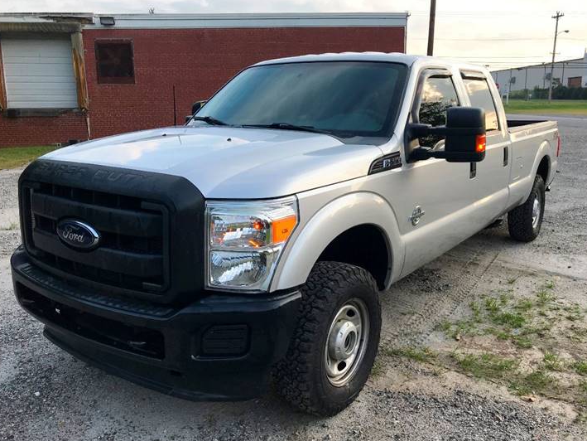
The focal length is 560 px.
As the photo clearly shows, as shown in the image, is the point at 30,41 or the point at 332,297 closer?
the point at 332,297

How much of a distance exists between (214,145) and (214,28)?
56.6ft

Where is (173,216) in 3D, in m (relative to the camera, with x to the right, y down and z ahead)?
(-0.51, -0.02, 2.39)

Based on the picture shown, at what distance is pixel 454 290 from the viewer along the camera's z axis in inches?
194

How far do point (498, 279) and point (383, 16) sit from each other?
51.1 ft

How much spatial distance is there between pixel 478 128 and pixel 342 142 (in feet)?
2.52

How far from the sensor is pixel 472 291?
491 cm

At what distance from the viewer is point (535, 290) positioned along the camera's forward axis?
4.89 meters

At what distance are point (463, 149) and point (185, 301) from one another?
1745 mm

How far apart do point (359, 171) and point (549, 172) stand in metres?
4.50

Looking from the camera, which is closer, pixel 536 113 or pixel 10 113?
pixel 10 113

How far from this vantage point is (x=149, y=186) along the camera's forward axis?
2462 millimetres

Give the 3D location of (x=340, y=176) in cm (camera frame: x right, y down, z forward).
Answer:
(24, -22, 290)

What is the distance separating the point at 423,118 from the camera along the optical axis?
12.7 ft

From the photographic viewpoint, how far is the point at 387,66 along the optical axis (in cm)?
391

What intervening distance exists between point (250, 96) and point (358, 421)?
2410 mm

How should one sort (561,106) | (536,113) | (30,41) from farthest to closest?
(561,106) → (536,113) → (30,41)

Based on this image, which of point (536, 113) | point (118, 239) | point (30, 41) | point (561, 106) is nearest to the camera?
point (118, 239)

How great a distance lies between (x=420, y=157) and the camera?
3.50 m

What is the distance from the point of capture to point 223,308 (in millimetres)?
2423

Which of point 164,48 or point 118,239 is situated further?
point 164,48

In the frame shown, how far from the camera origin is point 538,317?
4.30 metres

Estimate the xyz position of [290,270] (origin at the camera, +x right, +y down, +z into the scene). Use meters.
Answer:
(-0.01, 0.23, 2.54)
